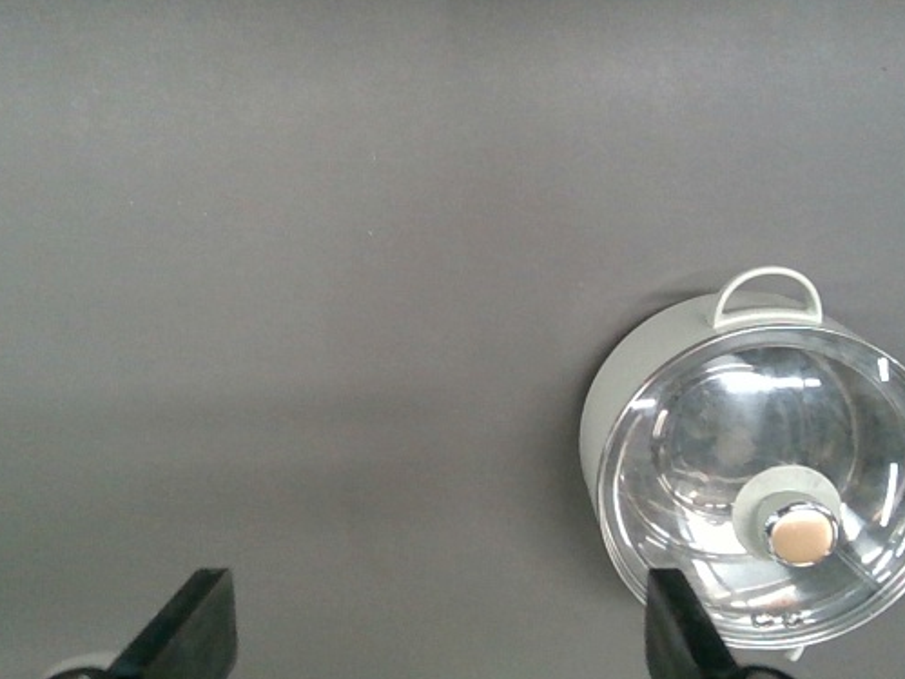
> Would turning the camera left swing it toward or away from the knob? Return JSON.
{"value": "away from"}
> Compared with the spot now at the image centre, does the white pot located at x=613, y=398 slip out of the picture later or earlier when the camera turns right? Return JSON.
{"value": "later"}
